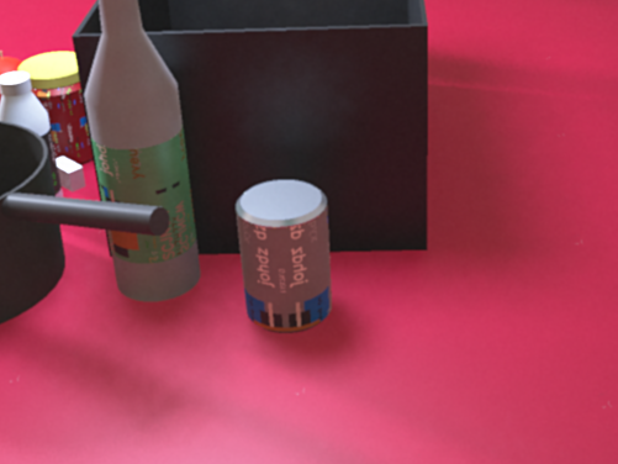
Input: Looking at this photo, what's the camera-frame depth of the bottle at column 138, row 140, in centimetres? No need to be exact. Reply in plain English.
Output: Approximately 85 cm.
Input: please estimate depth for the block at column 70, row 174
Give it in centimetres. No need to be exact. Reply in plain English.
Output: Around 110 cm.
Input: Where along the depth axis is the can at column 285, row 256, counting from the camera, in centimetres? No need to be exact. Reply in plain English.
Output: 83 cm.
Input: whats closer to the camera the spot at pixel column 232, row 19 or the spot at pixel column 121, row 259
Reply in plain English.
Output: Closer: the spot at pixel column 121, row 259
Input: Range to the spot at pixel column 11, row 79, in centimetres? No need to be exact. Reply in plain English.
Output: I'd say 102 cm.
